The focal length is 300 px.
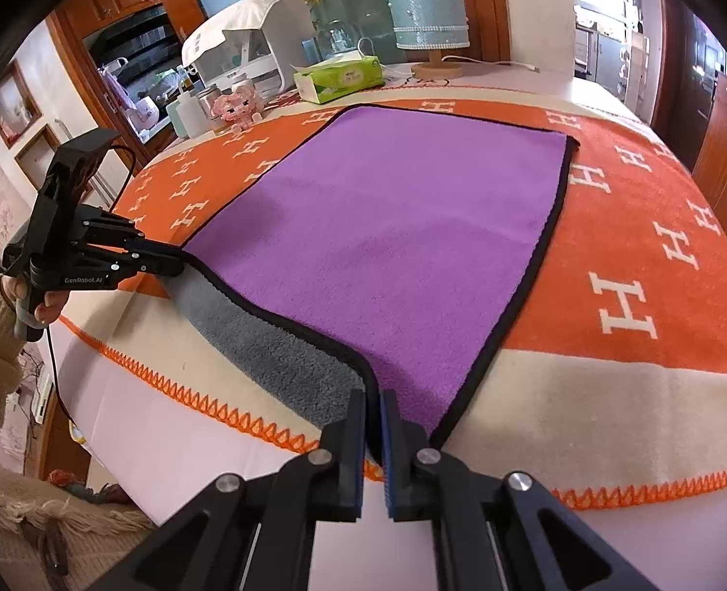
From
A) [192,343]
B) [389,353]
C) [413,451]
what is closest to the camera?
[413,451]

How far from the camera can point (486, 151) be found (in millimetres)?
243

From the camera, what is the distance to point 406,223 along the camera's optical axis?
0.682 feet

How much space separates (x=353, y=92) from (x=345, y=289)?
44.9 centimetres

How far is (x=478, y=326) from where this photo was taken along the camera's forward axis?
0.496ft

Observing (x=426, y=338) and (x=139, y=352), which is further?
(x=139, y=352)

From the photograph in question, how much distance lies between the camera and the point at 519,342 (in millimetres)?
144

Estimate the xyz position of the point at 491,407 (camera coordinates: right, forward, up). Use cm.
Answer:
(6.3, 12.9, -5.4)

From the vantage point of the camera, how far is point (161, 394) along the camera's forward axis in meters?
0.180

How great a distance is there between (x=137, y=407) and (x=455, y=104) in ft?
1.631

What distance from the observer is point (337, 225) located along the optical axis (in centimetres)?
22.4

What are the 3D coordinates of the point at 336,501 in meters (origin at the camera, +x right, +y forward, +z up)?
(-0.007, 0.058, -0.048)

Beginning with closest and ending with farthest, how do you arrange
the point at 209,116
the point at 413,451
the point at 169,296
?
the point at 413,451 < the point at 169,296 < the point at 209,116

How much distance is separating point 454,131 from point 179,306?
317 millimetres

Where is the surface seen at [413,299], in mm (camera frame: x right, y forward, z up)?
(29, 170, -2)

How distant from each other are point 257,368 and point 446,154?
0.789ft

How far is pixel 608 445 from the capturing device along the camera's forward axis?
0.098 metres

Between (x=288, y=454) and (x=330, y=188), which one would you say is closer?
(x=288, y=454)

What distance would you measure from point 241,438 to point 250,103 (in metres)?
0.561

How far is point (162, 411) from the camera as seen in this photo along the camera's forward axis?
0.172 meters

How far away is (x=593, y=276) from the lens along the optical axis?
153 millimetres

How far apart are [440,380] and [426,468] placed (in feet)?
0.256

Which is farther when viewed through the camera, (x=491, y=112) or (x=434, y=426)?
(x=491, y=112)
